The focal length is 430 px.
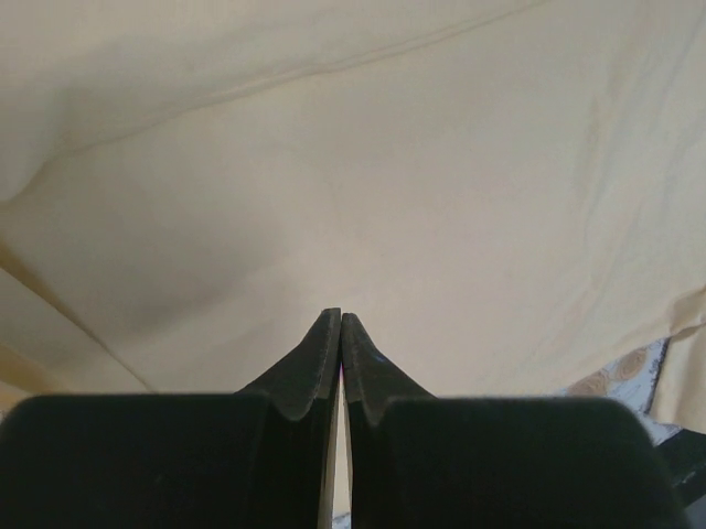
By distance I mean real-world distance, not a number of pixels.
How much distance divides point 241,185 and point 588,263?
0.20m

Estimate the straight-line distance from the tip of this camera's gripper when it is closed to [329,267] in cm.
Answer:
5.1

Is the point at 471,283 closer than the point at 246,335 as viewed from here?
No

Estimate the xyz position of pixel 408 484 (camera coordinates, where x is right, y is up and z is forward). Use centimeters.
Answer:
(0.5, -1.5, 3.0)

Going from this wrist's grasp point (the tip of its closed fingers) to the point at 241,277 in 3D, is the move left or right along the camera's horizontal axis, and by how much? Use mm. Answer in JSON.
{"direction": "left", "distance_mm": 43}

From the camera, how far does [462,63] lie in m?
0.18

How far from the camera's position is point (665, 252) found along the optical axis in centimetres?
27.1

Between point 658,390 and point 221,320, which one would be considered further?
point 658,390

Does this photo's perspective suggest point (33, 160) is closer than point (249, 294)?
Yes

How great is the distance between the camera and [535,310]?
9.93 inches

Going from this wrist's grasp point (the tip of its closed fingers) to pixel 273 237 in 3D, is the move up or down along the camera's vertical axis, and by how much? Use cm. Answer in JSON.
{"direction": "up", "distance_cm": 3.1}

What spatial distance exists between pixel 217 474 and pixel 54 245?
16.0cm

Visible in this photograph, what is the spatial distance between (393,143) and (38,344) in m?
0.16

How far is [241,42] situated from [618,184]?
20.9 cm

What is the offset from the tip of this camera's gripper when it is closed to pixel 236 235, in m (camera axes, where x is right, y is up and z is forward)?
(-0.043, 0.032, 0.028)

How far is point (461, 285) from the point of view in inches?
8.92

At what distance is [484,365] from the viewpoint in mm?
255

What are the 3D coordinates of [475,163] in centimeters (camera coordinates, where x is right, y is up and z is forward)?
(6.2, 4.9, 20.2)

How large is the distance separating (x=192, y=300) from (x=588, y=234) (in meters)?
0.21

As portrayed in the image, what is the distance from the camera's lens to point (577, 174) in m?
0.23

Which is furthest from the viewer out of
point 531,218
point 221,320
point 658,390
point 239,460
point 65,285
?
point 658,390

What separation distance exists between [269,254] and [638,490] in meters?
0.17

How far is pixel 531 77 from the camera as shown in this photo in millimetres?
195

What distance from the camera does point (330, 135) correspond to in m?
0.17

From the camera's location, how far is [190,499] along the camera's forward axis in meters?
0.03

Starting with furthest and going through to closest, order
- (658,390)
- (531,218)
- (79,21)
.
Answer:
(658,390) > (531,218) > (79,21)

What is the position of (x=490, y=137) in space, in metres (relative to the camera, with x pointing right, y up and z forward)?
(0.068, 0.061, 0.200)
